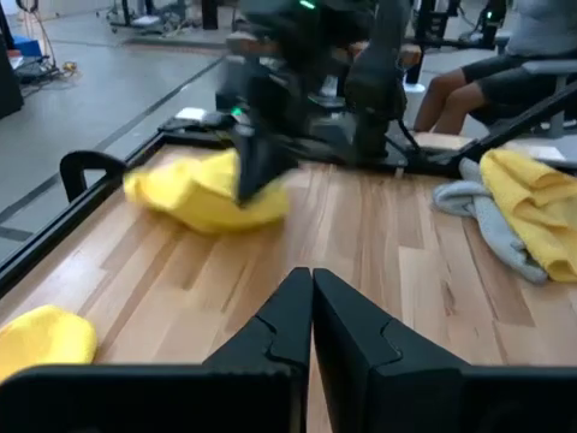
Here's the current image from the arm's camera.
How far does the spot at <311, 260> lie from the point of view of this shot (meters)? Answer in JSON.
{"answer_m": 0.462}
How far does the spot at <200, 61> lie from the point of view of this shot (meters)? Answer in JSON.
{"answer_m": 4.099}
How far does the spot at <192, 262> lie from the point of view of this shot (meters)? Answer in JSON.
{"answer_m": 0.449}
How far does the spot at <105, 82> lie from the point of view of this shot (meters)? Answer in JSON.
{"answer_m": 3.493}
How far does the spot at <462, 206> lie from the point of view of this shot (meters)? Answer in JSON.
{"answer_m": 0.552}
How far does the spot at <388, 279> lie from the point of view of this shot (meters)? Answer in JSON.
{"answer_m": 0.441}
